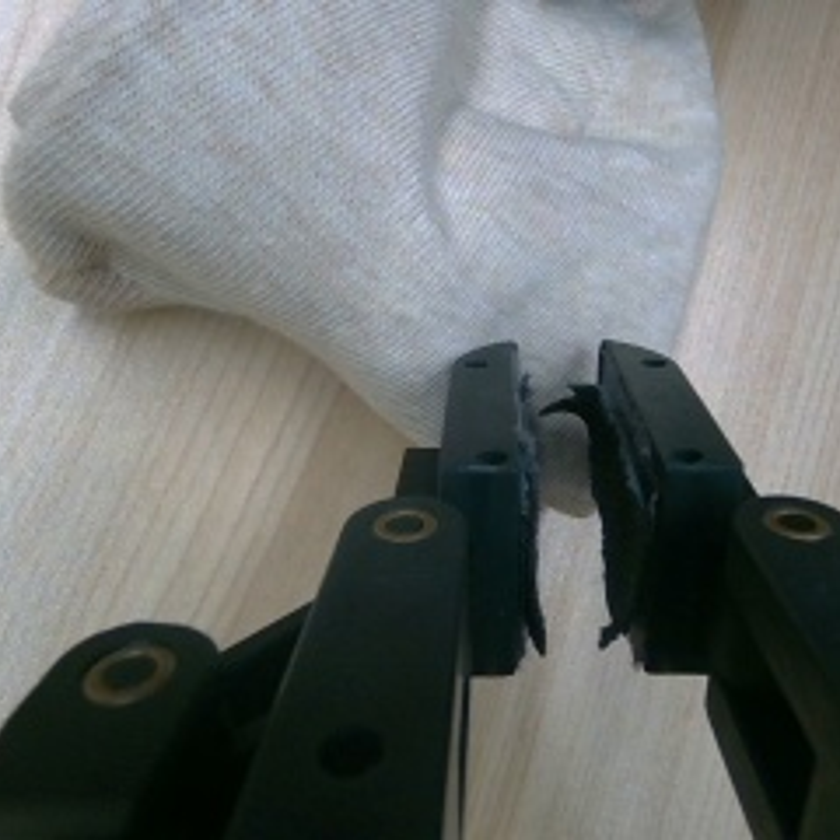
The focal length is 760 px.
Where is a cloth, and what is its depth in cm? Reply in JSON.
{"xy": [404, 176], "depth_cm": 8.5}
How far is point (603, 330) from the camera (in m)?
0.10
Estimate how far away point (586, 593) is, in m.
0.13
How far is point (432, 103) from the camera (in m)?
0.09
